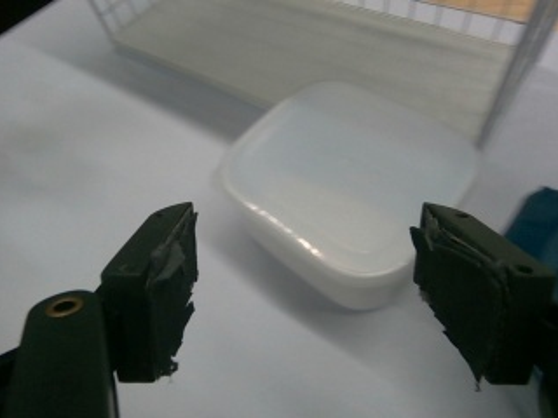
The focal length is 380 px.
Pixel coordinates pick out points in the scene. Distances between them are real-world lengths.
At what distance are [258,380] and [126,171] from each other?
208mm

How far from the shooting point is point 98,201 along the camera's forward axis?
314mm

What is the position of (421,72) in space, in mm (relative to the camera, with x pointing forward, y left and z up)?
(316, -118, 114)

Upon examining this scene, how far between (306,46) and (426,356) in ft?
0.935

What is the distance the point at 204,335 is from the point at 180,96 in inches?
9.24

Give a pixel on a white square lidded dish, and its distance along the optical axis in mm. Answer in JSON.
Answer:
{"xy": [351, 187], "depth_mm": 204}

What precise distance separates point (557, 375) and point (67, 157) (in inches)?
14.94

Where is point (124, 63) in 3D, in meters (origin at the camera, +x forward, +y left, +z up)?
(0.411, 0.169, 0.159)

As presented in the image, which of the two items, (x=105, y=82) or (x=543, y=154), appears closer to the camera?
(x=543, y=154)

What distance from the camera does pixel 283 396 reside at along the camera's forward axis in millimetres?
215

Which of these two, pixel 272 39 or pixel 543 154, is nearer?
pixel 543 154

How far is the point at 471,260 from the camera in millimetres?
77

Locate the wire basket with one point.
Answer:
(325, 44)

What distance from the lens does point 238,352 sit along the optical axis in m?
0.233

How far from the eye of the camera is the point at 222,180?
0.222 m

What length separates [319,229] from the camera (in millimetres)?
192

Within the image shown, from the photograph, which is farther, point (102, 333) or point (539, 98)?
point (539, 98)

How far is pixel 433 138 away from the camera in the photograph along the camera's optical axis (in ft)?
0.704

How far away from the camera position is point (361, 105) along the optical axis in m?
0.236
